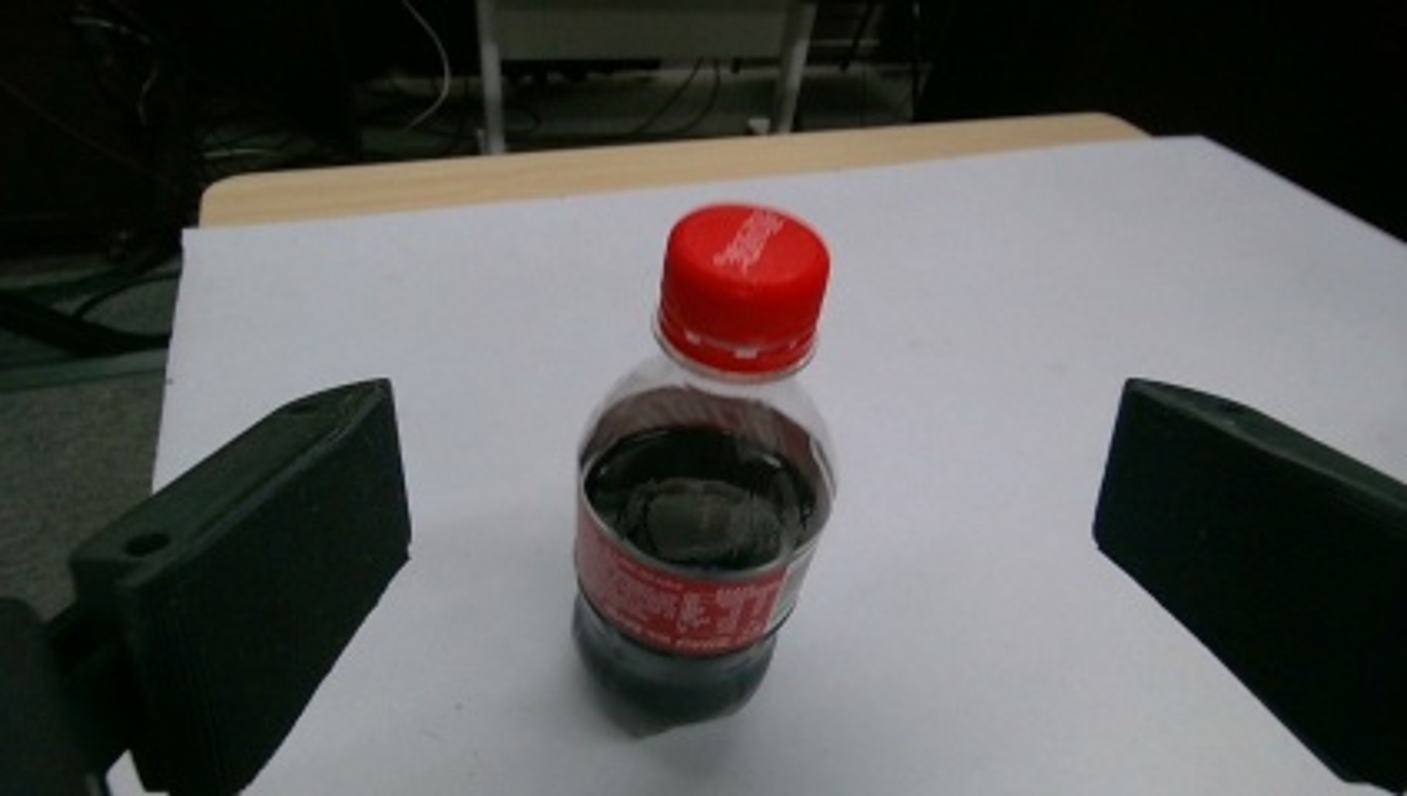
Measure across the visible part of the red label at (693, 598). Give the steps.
Physical span ≈ 4.7 cm
Edges: (580, 564), (767, 621)
Apparent span = √((767 - 580)² + (621 - 564)²) = 195 px
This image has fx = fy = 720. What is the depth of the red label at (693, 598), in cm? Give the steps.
Depth = focal length × physical span / apparent span = 720 × 4.7 / 195 = 17.4 cm
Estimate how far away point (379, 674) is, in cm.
22.3
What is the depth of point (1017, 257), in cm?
45.6
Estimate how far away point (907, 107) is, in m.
2.162
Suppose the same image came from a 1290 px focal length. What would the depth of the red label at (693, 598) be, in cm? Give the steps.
Depth = focal length × physical span / apparent span = 1290 × 4.7 / 195 = 31.1 cm
